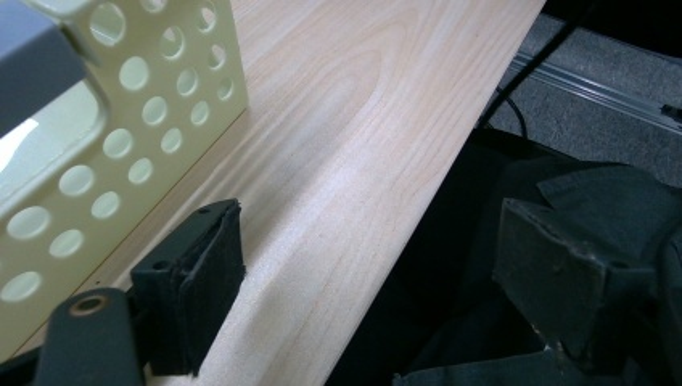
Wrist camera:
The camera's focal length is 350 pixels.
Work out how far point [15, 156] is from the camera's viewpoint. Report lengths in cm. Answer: ~14.2 centimetres
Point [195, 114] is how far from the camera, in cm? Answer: ~12.8 centimetres
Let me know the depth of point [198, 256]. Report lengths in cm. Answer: ~7.3 centimetres
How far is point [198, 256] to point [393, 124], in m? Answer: ~0.112 metres
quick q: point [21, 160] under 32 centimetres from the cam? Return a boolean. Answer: true
